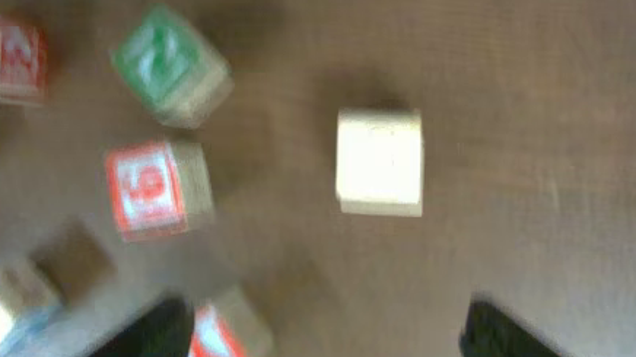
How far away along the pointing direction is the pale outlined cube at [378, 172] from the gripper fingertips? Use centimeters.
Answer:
Roughly 8.5 cm
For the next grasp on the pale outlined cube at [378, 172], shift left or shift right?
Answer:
Right
